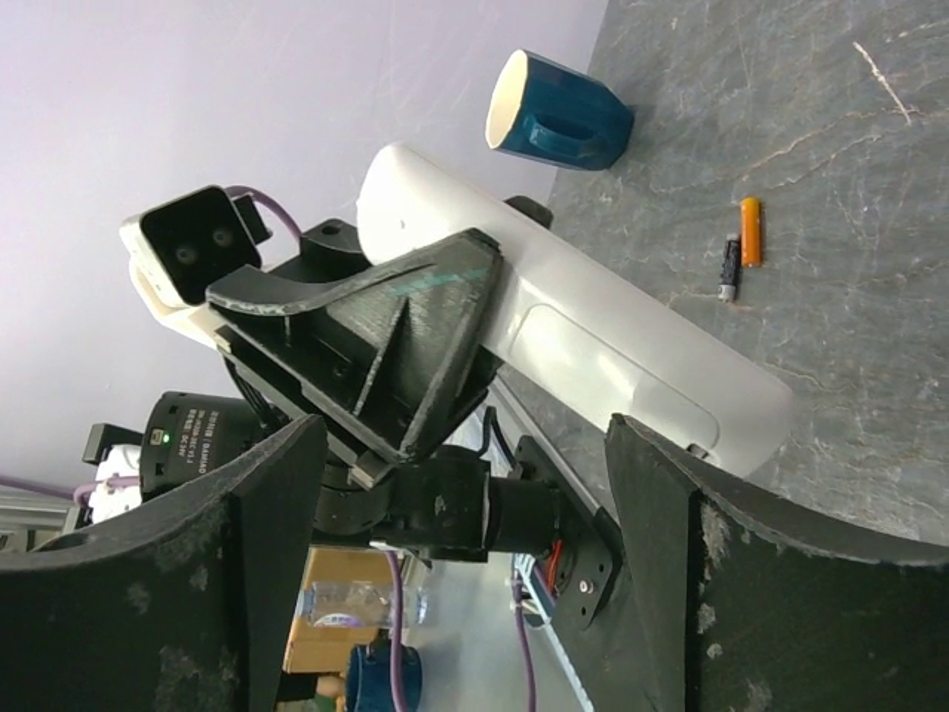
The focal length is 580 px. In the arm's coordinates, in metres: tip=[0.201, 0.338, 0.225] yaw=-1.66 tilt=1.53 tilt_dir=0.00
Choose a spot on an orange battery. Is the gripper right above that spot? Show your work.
Orange battery: pixel (749, 206)
Spot straight below the gripper: right of the image
Error right in the image ~ -0.032 m
Error up in the image ~ 0.201 m
Image right, in the arm's axes = (cos(yaw), sin(yaw)) = (cos(-1.66), sin(-1.66)) = (-0.089, -0.996)
Image up, in the arm's axes = (-sin(yaw), cos(yaw)) = (0.996, -0.089)
Move = error right * image right + error up * image up = -0.032 * (-0.089, -0.996) + 0.201 * (0.996, -0.089) = (0.203, 0.014) m
Goal = tip + move = (0.201, 0.338) + (0.203, 0.014) = (0.404, 0.352) m
Distance to move = sqrt(0.203**2 + 0.014**2) = 0.203 m
Lined up (within 0.02 m)? 0.203 >= 0.02, so no
